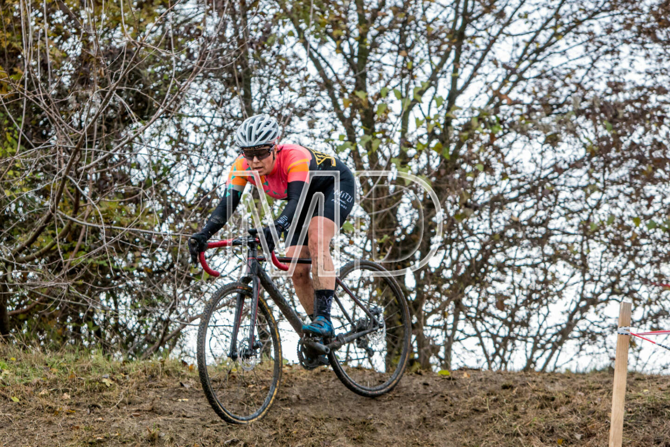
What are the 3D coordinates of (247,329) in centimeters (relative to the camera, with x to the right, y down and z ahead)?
(-58, 70, 834)

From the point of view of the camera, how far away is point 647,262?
55.4 feet

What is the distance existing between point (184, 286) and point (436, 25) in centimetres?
596

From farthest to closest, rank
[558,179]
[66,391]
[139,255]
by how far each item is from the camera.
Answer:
[558,179]
[139,255]
[66,391]

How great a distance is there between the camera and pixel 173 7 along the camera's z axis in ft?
33.4

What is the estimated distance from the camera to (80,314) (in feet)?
47.0

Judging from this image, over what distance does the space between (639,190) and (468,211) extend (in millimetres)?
2326

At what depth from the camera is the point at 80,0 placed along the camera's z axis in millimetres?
12875

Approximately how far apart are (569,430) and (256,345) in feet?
7.56

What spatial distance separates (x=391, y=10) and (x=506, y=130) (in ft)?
7.32

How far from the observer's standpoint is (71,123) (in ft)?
41.5

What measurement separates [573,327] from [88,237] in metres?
7.12

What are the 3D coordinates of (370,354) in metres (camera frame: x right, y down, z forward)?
(0.30, 1.10, 10.73)

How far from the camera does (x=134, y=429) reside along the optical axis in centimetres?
821

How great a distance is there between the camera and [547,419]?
9203mm

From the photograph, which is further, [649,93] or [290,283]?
[649,93]

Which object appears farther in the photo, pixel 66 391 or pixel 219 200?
pixel 219 200

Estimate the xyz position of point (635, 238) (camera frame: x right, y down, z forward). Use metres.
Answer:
(3.97, 0.20, 16.83)

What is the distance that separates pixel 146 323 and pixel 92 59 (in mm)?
3173

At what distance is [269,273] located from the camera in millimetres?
9312

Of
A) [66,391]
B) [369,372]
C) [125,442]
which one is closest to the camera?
[125,442]

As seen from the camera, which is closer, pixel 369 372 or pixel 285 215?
pixel 285 215

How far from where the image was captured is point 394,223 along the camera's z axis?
16.7 meters
